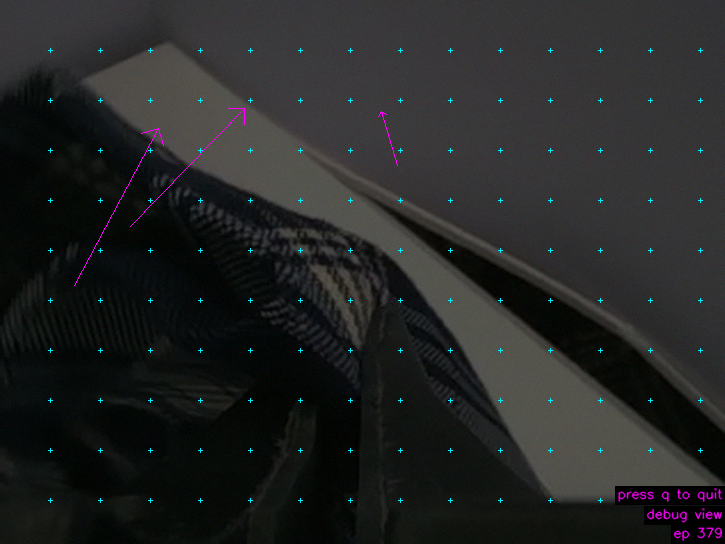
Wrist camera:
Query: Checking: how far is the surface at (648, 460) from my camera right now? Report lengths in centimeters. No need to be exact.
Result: 74
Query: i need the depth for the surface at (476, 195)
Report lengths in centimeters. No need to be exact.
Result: 83
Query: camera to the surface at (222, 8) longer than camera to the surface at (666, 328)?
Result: yes
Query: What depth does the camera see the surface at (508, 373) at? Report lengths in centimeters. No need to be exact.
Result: 78
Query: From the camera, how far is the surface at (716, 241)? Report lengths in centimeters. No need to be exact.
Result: 66
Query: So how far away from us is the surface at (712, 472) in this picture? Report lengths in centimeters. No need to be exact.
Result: 74
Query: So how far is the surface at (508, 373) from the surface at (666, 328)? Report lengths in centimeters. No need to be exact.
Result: 14
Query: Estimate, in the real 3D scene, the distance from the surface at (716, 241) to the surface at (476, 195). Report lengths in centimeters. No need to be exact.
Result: 23
